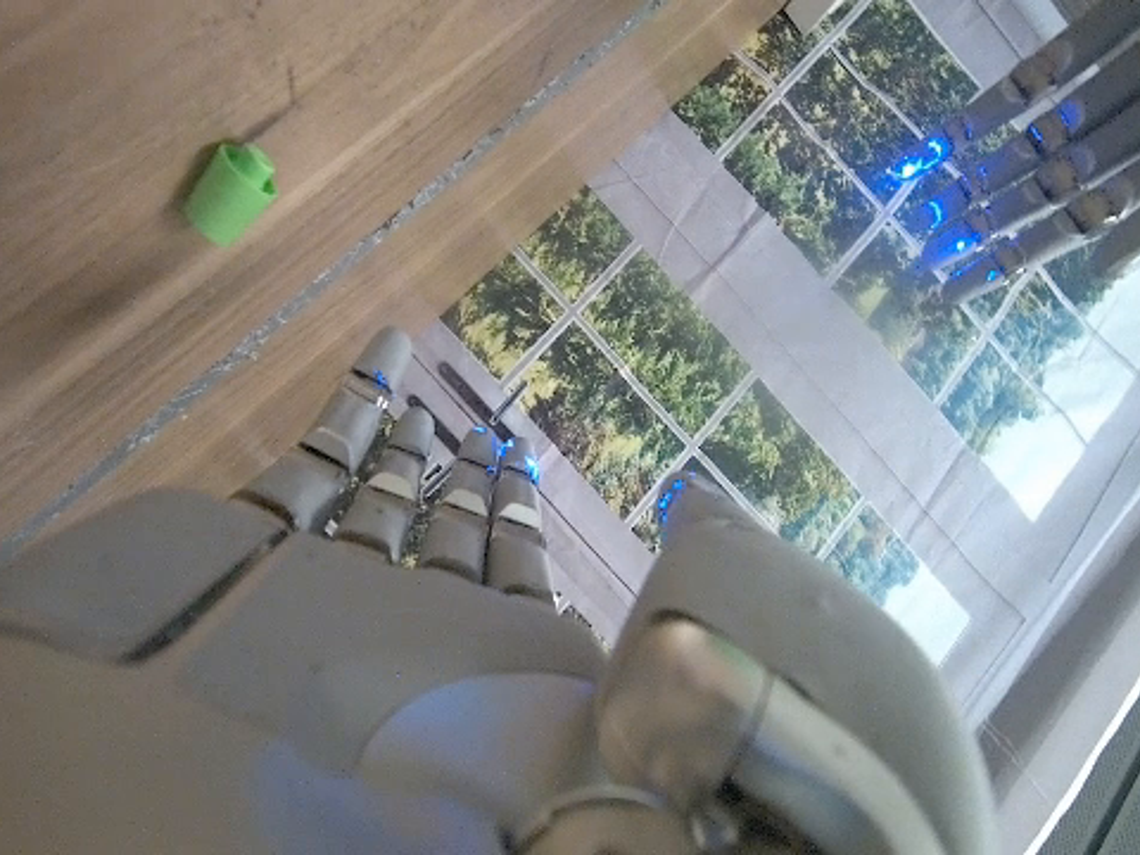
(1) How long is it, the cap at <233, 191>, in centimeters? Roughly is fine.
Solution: That's around 3 centimeters.
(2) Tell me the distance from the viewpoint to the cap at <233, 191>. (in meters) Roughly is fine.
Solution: 0.16 meters from the camera.
